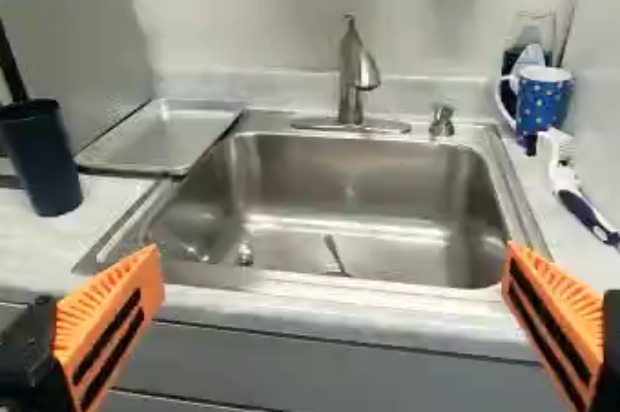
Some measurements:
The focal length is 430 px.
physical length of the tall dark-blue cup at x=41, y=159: 18 centimetres.
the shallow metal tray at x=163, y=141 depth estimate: 89 centimetres.
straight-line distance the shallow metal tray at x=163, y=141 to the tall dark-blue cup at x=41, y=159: 28 centimetres.
